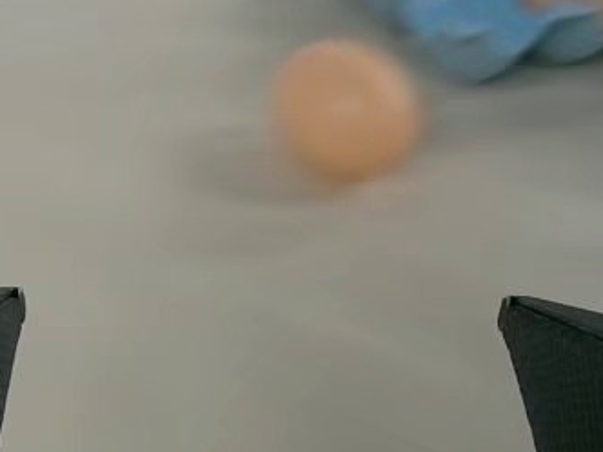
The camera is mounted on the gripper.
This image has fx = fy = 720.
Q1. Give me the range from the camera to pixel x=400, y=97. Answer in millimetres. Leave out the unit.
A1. 224

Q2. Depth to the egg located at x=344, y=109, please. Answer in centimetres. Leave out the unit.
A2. 21.9

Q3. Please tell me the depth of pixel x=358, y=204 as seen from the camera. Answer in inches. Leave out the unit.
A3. 9.1

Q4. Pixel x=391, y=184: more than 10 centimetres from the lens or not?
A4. Yes.

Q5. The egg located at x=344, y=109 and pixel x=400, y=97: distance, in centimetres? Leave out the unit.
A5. 1.8

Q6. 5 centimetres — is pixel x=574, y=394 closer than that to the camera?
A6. No.

